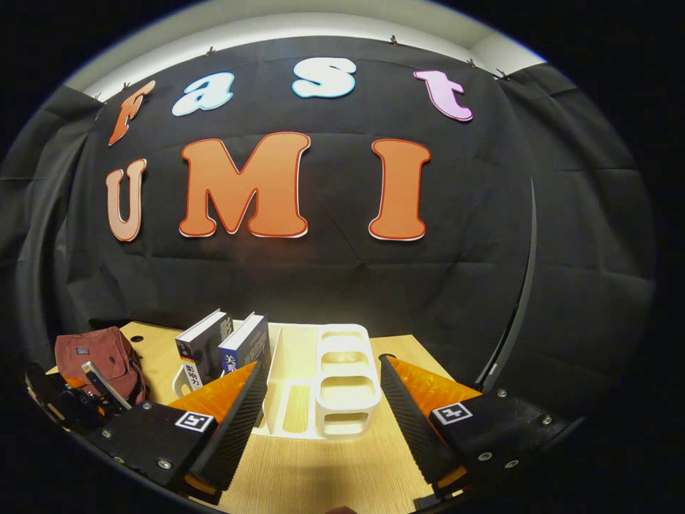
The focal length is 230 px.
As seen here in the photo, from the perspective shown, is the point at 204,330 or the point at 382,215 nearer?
the point at 204,330

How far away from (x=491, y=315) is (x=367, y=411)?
0.650 meters

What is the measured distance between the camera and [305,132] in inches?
18.40

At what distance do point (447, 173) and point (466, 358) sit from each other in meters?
0.741

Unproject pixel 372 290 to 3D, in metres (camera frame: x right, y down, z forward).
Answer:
(0.082, 0.100, 0.599)

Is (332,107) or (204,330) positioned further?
(332,107)

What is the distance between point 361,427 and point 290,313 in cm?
40.2

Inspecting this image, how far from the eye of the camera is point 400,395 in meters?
0.093

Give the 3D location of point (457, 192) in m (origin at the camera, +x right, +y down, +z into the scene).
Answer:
(0.318, -0.199, 0.543)

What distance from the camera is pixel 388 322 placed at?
645 millimetres

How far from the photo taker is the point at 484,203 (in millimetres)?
563

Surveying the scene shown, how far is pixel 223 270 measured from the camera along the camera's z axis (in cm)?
53.7

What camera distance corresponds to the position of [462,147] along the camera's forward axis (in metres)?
0.519

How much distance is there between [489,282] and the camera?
0.630 meters

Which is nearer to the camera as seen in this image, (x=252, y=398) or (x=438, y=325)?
(x=252, y=398)

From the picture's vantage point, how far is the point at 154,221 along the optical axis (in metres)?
0.465

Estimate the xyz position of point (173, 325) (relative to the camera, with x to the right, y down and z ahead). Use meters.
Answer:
(-0.583, 0.273, 0.594)

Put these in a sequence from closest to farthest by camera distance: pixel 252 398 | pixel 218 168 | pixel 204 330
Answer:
pixel 252 398 < pixel 204 330 < pixel 218 168

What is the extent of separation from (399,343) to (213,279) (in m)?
0.591

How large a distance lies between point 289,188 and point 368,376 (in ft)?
1.502

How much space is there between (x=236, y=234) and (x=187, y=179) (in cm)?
22.2

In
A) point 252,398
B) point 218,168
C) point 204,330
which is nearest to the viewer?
point 252,398

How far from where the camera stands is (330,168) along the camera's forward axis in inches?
19.22
